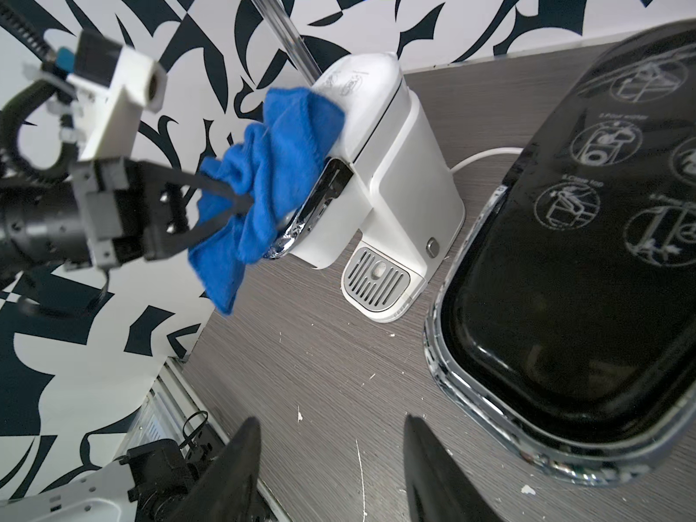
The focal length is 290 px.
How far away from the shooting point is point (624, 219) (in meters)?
0.117

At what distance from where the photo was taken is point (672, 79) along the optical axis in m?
0.129

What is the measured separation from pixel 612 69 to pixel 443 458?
0.602ft

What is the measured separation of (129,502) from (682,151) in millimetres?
528

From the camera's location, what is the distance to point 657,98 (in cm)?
12.8

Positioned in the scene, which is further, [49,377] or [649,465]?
[49,377]

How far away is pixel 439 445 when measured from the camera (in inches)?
3.11

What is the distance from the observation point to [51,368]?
0.502 meters

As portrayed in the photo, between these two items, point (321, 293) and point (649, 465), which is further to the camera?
point (321, 293)

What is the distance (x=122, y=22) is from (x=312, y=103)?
1.616ft

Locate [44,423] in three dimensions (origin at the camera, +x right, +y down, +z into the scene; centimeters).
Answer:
(-56.0, 27.9, 51.3)

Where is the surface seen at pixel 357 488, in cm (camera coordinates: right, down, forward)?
(1.0, 25.6, 35.1)

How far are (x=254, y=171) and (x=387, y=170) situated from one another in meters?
0.115

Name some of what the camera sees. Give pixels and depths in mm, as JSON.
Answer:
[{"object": "lid", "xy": [364, 78], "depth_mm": 253}, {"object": "black coffee machine", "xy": [613, 227], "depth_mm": 117}, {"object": "chrome lever", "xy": [319, 204], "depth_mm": 236}]

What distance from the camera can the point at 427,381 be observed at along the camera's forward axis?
0.357 metres

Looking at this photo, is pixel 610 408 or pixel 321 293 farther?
pixel 321 293

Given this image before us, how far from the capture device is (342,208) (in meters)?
0.256

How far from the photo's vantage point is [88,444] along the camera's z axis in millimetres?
579
